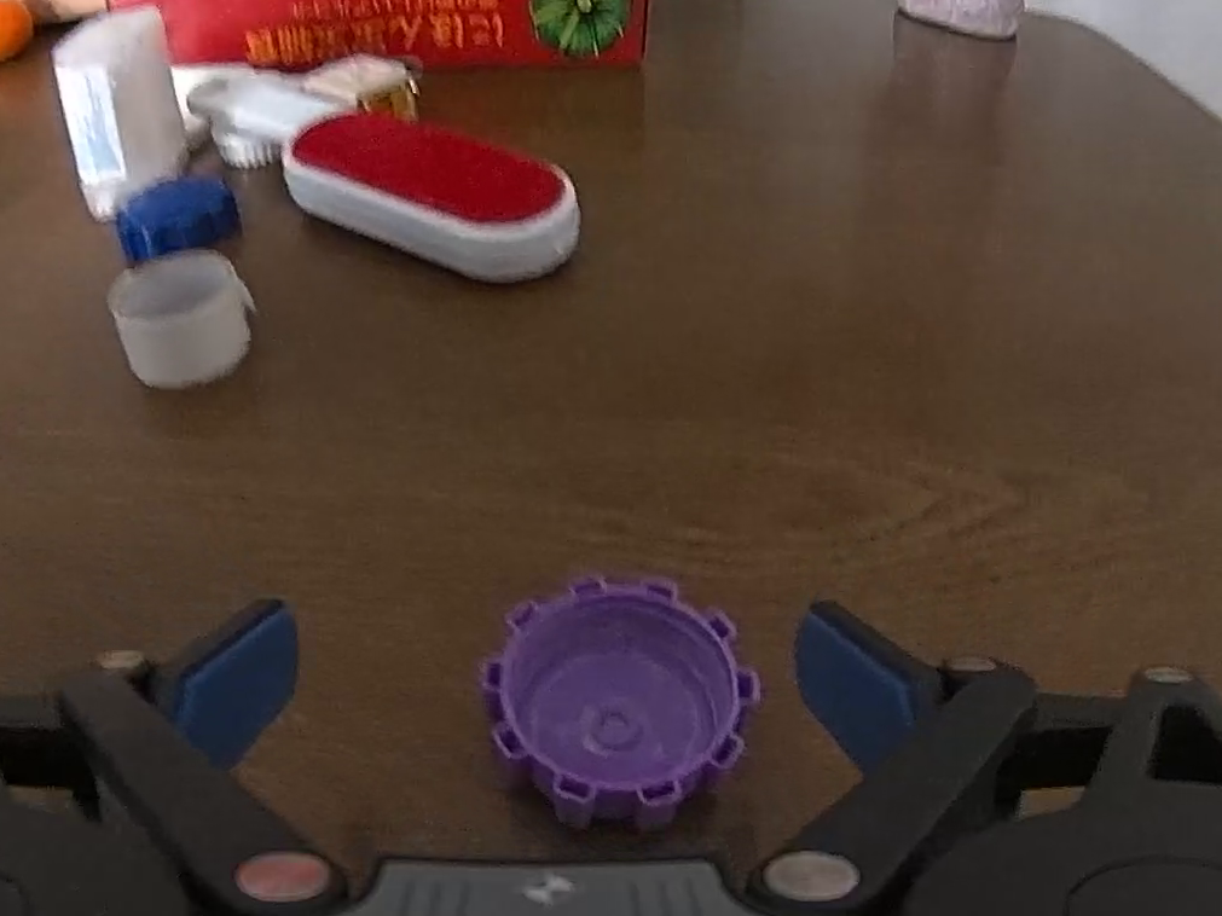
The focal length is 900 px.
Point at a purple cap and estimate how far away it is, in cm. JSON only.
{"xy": [619, 718], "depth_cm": 17.5}
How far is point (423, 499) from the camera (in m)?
0.242
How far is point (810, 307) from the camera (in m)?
0.314
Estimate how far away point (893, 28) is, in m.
0.619
